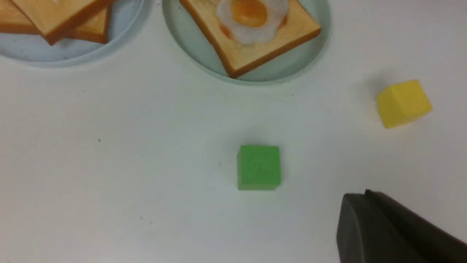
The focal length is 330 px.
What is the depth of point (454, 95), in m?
0.377
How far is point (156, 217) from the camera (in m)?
0.289
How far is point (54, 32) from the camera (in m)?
0.302
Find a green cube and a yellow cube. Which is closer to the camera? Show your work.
Green cube: pixel (258, 159), depth ~ 28.3 cm
Yellow cube: pixel (404, 105), depth ~ 32.5 cm
Depths: 28.3 < 32.5
Closer: green cube
